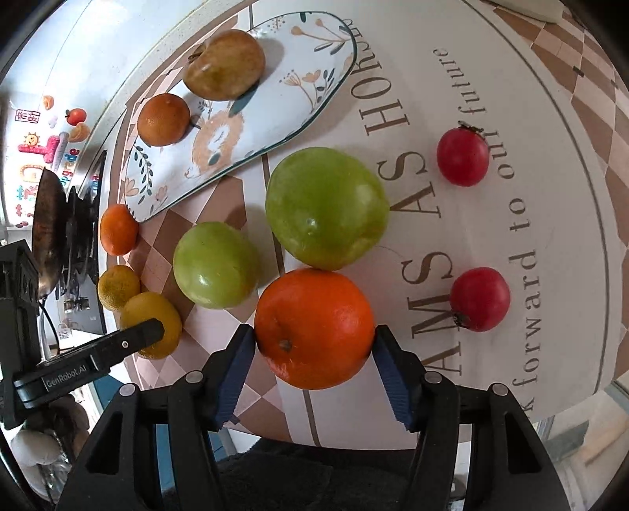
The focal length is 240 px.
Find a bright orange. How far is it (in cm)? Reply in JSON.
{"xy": [315, 327], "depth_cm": 9.1}
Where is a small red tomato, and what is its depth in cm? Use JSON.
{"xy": [479, 295], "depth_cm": 9.0}
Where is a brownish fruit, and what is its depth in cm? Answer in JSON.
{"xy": [226, 73], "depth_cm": 12.6}
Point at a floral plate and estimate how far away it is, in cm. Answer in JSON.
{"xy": [280, 109], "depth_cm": 14.8}
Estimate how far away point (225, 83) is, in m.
0.134
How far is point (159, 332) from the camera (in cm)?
15.9
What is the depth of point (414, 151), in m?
0.121
